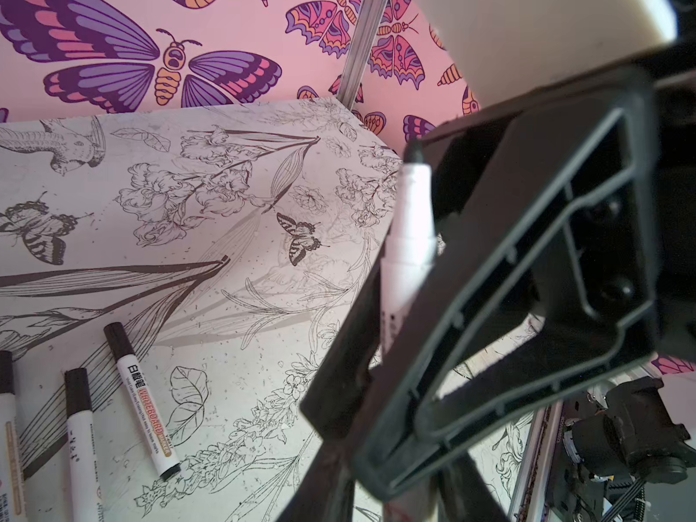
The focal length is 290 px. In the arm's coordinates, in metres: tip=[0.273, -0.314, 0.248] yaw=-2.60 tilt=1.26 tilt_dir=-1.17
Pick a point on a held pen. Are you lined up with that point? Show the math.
Held pen: at (408, 234)
Going straight down, the gripper lands at: (389, 424)
Offset right in the picture ≈ -0.019 m, after correcting for the viewing angle (in raw pixels, the point is right of the landing spot)
Offset up in the picture ≈ 0.019 m
Picture right, in the arm's axes = (cos(yaw), sin(yaw)) = (cos(-2.60), sin(-2.60)) = (-0.857, -0.516)
Picture up, in the arm's axes = (-sin(yaw), cos(yaw)) = (0.516, -0.857)
Move = offset right × picture right + offset up × picture up = -0.019 × (-0.857, -0.516) + 0.019 × (0.516, -0.857) = (0.026, -0.006) m
Goal = tip + move = (0.273, -0.314) + (0.026, -0.006) = (0.299, -0.320) m
Distance to move = √(0.026² + (-0.006)²) = 0.027 m
Lined up (within 0.02 m)? 0.027 ≥ 0.02, so no
